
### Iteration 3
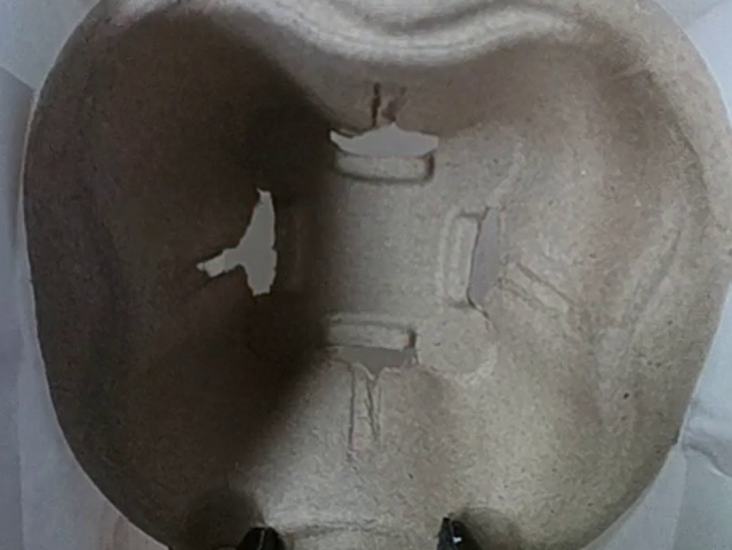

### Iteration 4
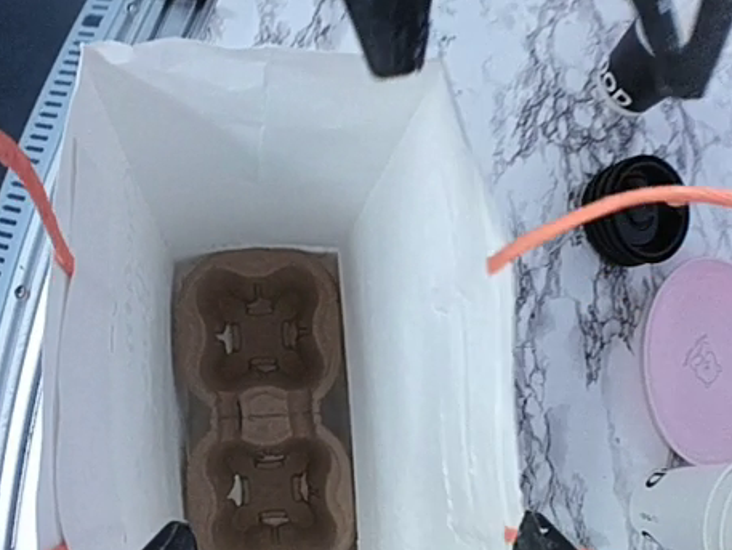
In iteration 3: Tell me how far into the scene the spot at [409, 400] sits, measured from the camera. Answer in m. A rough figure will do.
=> 0.11
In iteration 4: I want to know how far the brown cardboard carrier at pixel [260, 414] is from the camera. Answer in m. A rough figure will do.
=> 0.34
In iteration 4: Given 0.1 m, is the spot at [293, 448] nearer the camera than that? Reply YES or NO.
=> NO
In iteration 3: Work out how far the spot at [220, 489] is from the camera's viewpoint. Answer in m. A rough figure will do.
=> 0.09
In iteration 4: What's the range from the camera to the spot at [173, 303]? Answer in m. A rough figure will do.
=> 0.34
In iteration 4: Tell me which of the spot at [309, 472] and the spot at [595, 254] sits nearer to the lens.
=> spot at [309, 472]
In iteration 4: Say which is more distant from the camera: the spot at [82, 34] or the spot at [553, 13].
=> spot at [553, 13]
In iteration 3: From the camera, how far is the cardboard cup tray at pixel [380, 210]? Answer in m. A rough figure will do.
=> 0.11
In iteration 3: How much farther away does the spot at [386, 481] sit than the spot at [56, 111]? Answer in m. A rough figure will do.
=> 0.03
